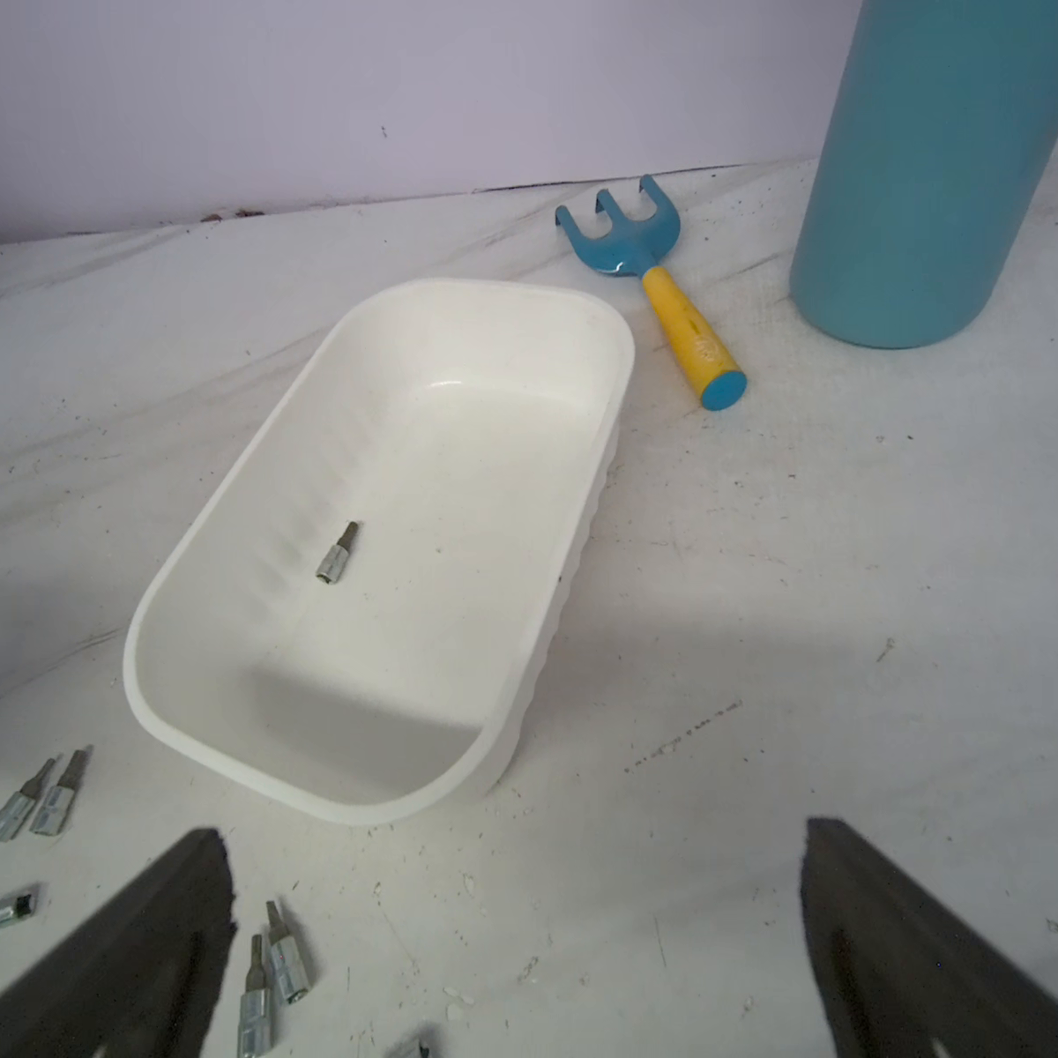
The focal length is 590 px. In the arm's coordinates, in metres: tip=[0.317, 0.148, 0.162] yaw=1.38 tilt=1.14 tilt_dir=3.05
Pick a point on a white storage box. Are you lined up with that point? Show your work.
White storage box: at (352, 692)
Spot straight below the gripper: (597, 943)
Error right in the picture ≈ -0.104 m
Error up in the picture ≈ 0.090 m
Picture right, in the arm's axes = (cos(yaw), sin(yaw)) = (cos(1.38), sin(1.38)) = (0.190, 0.982)
Picture up, in the arm's axes = (-sin(yaw), cos(yaw)) = (-0.982, 0.190)
Move = error right * picture right + error up * picture up = -0.104 * (0.190, 0.982) + 0.090 * (-0.982, 0.190) = (-0.108, -0.085) m
Goal = tip + move = (0.317, 0.148) + (-0.108, -0.085) = (0.209, 0.063) m
Length of the move = sqrt((-0.108)^2 + (-0.085)^2) = 0.137 m
Lined up (within 0.02 m)? 0.137 >= 0.02, so no
